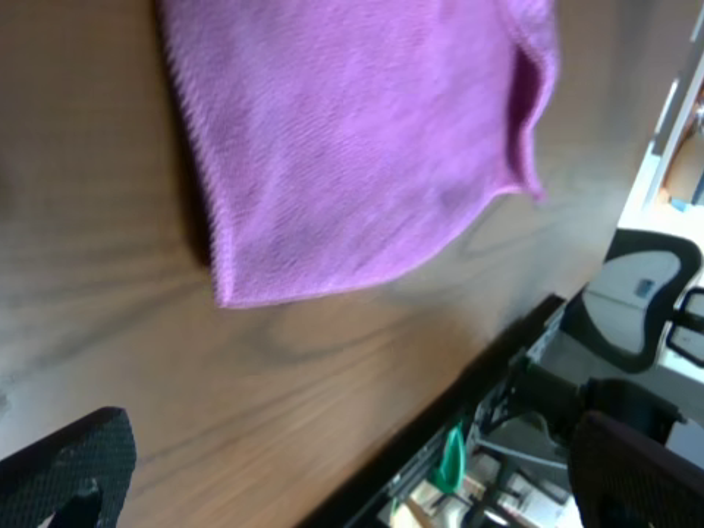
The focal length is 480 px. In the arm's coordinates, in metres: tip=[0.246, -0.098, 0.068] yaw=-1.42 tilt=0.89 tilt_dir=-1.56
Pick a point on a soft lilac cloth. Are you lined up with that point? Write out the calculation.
Soft lilac cloth: pixel (364, 101)
Where the gripper would land if it went straight down: (116, 275)
Offset right in the picture ≈ 0.114 m
Offset up in the picture ≈ 0.031 m
Picture right, in the arm's axes = (cos(yaw), sin(yaw)) = (cos(-1.42), sin(-1.42)) = (0.150, -0.989)
Picture up, in the arm's axes = (-sin(yaw), cos(yaw)) = (0.989, 0.150)
Move = offset right * picture right + offset up * picture up = 0.114 * (0.150, -0.989) + 0.031 * (0.989, 0.150) = (0.048, -0.108) m
New position = tip + move = (0.246, -0.098) + (0.048, -0.108) = (0.294, -0.206) m
Length of the move = sqrt(0.048^2 + (-0.108)^2) = 0.118 m
Lined up (within 0.02 m)? 0.118 >= 0.02, so no
